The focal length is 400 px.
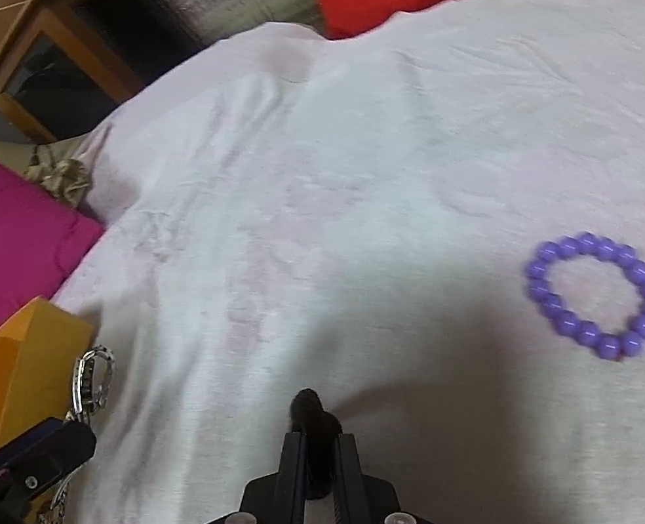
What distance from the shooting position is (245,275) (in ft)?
0.823

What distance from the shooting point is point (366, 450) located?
14.4 cm

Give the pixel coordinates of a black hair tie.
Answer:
(314, 421)

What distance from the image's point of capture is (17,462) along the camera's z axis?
109 millimetres

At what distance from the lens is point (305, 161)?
307mm

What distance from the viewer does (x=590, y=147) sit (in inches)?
6.98

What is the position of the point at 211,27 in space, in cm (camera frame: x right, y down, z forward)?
(-26.9, -60.9, 87.5)

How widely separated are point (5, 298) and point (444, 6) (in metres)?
0.717

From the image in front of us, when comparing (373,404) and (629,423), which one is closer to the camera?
(629,423)

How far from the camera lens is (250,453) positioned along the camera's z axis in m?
0.170

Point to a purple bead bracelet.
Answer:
(596, 292)

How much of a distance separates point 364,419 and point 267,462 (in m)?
0.050

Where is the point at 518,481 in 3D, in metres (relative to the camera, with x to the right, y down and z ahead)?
(0.067, 0.070, 0.109)

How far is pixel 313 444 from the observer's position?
4.43 inches

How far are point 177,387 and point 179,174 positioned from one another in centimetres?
32.2

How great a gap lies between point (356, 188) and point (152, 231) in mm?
242

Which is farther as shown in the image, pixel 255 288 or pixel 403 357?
pixel 255 288

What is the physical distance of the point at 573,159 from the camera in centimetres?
17.8

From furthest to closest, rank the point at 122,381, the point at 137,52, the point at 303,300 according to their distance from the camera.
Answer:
the point at 137,52 → the point at 122,381 → the point at 303,300
